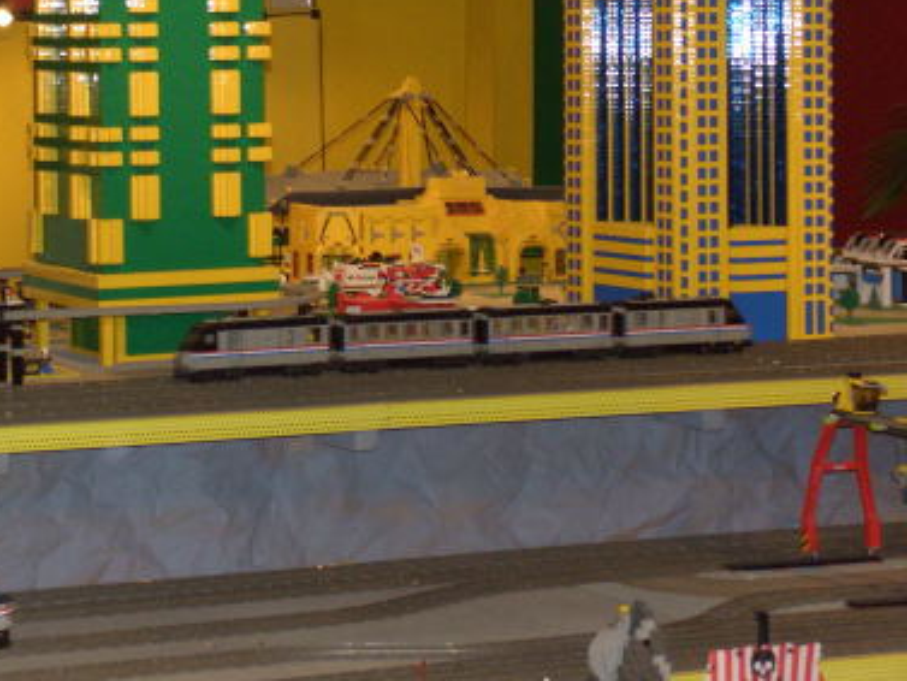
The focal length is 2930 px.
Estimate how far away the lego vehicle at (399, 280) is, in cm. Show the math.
Edge pixels: (325, 295), (453, 284)
True span ≈ 23.4 cm
Span in pixels = sqrt((453 - 325)^2 + (295 - 284)^2) = 128 px
Distance from the camera = focal length * true span / span in pixels = 2930 * 23.4 / 128 = 535.6 cm
